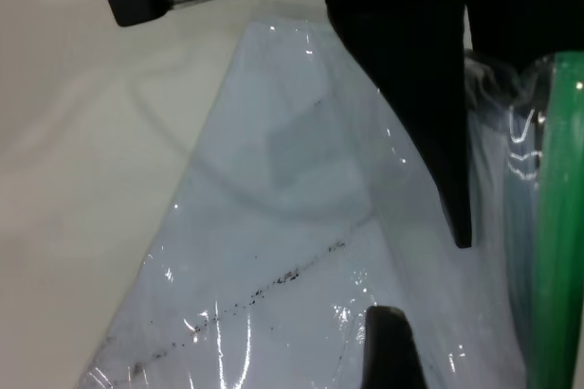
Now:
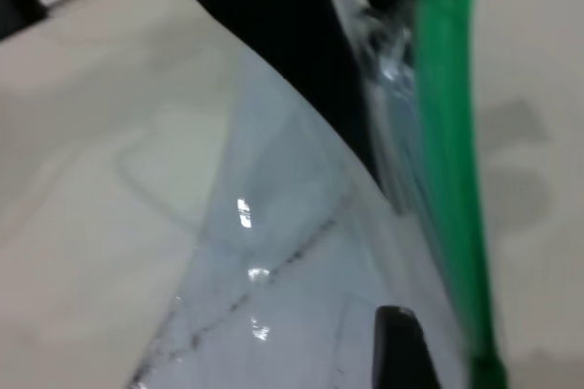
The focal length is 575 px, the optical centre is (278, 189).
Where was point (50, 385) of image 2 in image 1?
[62, 308]
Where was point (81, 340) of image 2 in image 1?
[97, 261]
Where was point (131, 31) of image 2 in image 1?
out of view
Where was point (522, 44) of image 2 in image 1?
out of view
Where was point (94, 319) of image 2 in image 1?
[112, 240]
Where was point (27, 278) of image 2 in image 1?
[38, 192]
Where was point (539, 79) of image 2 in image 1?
out of view
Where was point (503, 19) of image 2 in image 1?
out of view
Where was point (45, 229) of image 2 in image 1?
[58, 139]
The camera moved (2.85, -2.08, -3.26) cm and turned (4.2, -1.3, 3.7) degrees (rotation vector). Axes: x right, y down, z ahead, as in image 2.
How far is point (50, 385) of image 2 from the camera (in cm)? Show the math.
In image 1: (62, 308)
Lens distortion: small
Without the rotation = (62, 308) rotated by (-4.2, 1.3, -3.7) degrees = (82, 365)
Disparity in x = 82 − 50 = 32 px
Pixels from centre = 82 − 278 = -196 px
Depth = (focal length × move right − pixels from centre × move ahead) ÷ disparity = (575 × 2.85 − (-196) × (-3.26)) ÷ 32 = (1638.75 − 638.96) ÷ 32 = 999.79 ÷ 32 = 31.2 cm
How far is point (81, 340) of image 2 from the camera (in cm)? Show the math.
In image 1: (97, 261)
Lens distortion: small
Without the rotation = (97, 261) rotated by (-4.2, 1.3, -3.7) degrees = (115, 315)
Disparity in x = 115 − 81 = 34 px
Pixels from centre = 115 − 278 = -163 px
Depth = (focal length × move right − pixels from centre × move ahead) ÷ disparity = (575 × 2.85 − (-163) × (-3.26)) ÷ 34 = (1638.75 − 531.38) ÷ 34 = 1107.37 ÷ 34 = 32.6 cm
